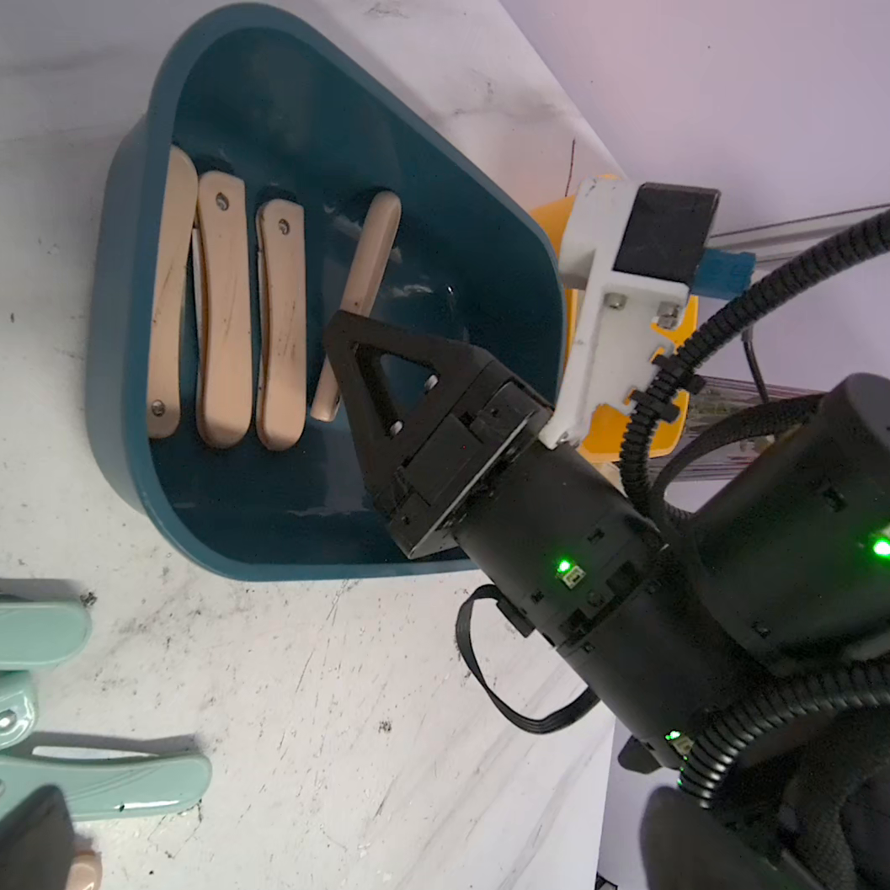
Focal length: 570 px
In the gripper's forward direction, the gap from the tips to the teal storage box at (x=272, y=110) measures 18.6 centimeters.
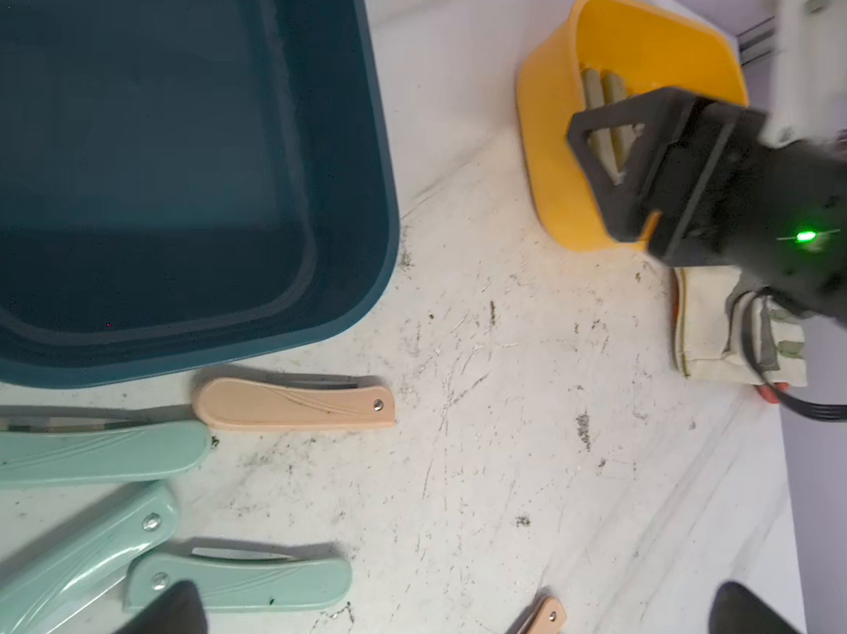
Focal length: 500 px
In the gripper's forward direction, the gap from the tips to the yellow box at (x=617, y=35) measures 37.9 centimeters.
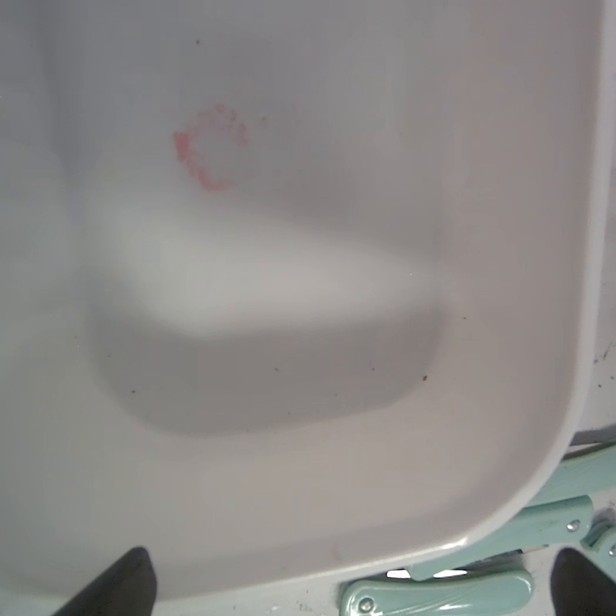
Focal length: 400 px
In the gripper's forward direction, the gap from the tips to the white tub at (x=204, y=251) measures 7.9 centimeters.
